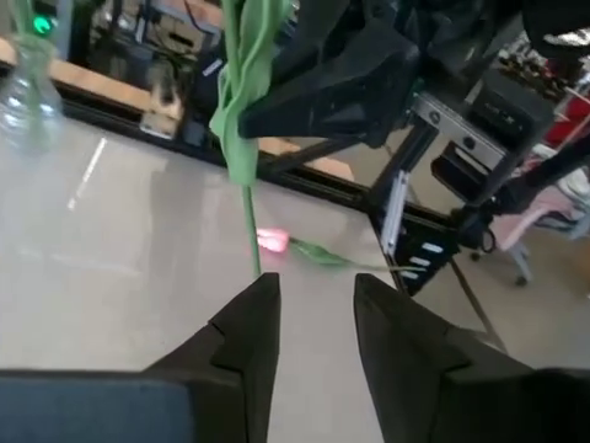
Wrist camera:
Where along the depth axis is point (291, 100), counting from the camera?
0.179 m

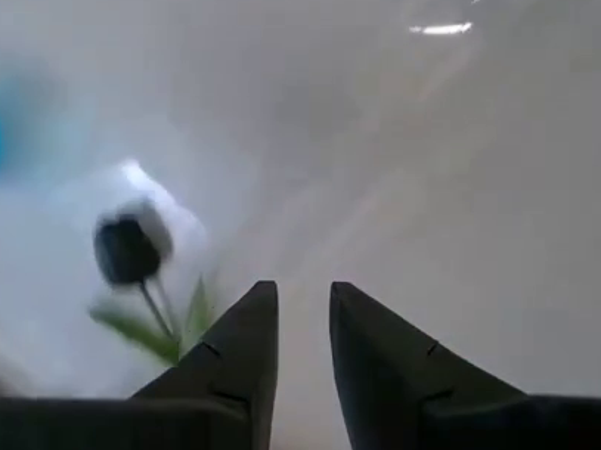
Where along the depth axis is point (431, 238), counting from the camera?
0.301 m

